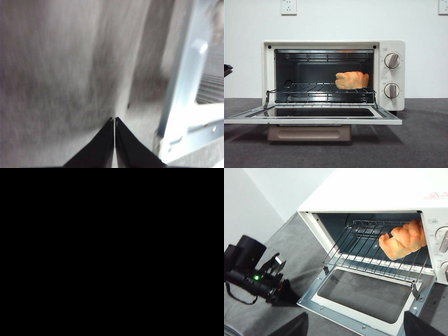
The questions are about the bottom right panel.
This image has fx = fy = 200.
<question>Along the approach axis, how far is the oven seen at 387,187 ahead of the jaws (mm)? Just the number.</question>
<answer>274</answer>
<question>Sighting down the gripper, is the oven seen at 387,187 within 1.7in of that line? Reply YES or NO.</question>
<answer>NO.</answer>
